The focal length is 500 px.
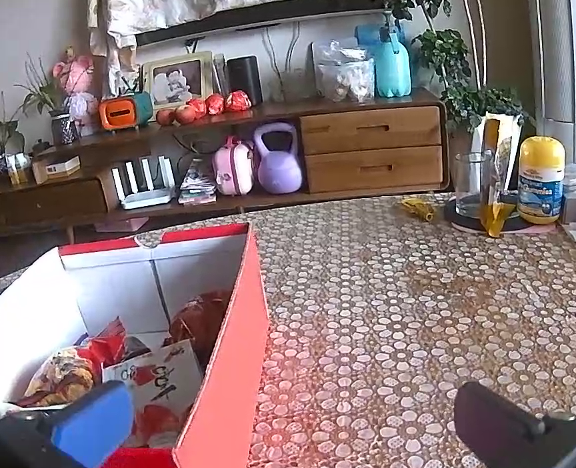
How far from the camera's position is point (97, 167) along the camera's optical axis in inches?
77.29

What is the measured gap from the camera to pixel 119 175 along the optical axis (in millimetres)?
1972

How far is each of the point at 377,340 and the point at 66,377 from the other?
0.26m

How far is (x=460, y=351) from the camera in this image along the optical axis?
1.276 ft

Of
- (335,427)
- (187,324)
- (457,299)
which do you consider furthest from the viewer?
(457,299)

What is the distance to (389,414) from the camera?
1.100 ft

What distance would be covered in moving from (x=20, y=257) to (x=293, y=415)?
6.910ft

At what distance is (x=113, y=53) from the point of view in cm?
184.9

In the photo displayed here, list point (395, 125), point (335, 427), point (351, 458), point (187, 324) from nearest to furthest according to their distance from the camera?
point (351, 458) → point (335, 427) → point (187, 324) → point (395, 125)

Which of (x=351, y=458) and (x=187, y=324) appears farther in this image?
(x=187, y=324)

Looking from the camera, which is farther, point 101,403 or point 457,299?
point 457,299

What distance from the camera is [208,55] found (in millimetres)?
1958

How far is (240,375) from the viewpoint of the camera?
0.31 m

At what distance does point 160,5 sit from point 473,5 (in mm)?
1205

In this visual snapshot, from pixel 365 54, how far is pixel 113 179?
1099 mm

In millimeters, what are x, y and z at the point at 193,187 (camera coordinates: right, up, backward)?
(-363, 182, -1881)

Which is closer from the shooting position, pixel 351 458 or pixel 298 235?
pixel 351 458

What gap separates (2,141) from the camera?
7.121 feet

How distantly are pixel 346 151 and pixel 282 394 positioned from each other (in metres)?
1.42

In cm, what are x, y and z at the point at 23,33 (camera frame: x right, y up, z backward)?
(-124.2, 96.3, -197.5)

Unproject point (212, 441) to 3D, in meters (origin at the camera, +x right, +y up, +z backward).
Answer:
(-0.039, -0.104, -0.235)

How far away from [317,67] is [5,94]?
59.99 inches

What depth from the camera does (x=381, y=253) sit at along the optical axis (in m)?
0.58
